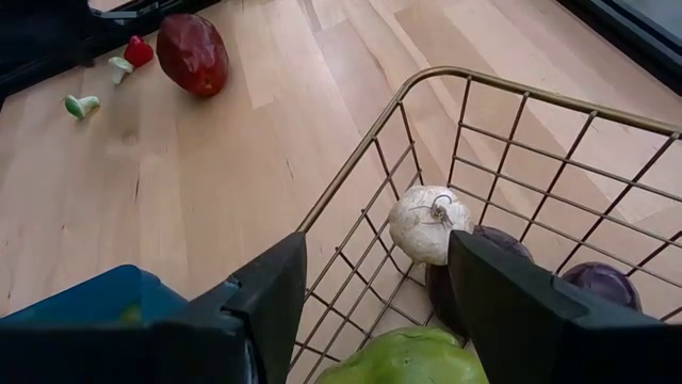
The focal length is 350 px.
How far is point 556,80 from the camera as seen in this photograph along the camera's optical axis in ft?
0.98

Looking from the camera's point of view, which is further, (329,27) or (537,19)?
(329,27)

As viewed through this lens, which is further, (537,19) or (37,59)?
(37,59)

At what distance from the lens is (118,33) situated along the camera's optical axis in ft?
1.60

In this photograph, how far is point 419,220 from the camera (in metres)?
0.16

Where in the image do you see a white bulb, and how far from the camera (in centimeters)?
[432,225], 15.7 centimeters

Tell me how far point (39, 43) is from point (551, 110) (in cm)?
65.2

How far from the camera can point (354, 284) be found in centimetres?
26.0

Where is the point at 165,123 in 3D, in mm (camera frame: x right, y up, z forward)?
(-202, 79, 396)

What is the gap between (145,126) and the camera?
0.40 meters

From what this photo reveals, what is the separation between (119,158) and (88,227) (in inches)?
3.31

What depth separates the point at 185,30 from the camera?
0.37 m

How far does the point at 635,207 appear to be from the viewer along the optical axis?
9.36 inches

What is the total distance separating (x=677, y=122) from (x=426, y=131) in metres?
0.18

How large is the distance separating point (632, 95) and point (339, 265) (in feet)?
0.90

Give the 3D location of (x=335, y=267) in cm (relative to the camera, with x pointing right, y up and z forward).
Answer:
(-0.4, -5.9, 27.0)

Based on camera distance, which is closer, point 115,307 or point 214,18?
point 115,307

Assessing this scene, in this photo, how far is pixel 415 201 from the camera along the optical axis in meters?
0.16
